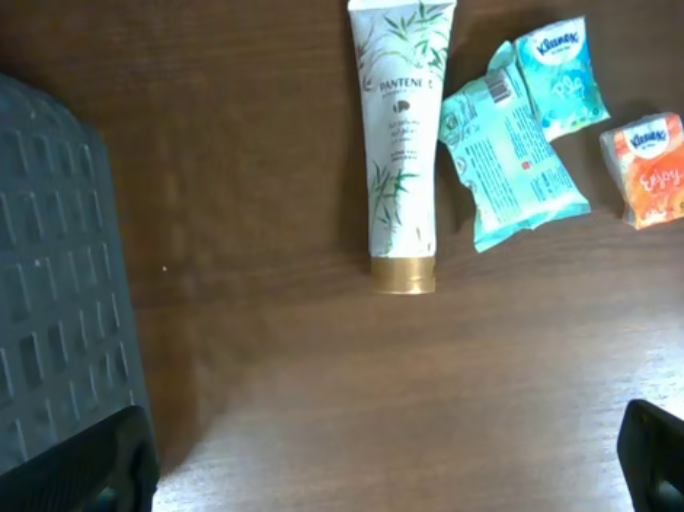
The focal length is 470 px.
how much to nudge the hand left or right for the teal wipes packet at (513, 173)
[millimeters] 85 millimeters to the right
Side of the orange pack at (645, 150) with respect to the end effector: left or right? Right
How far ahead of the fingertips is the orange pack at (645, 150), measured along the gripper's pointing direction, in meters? Approximately 0.267 meters
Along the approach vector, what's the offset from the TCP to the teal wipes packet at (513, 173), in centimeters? Approximately 25.0 centimeters
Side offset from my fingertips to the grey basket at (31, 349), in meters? 0.185 meters to the left
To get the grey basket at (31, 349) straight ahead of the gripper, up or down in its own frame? Down
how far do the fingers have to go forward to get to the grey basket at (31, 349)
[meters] Approximately 0.126 meters
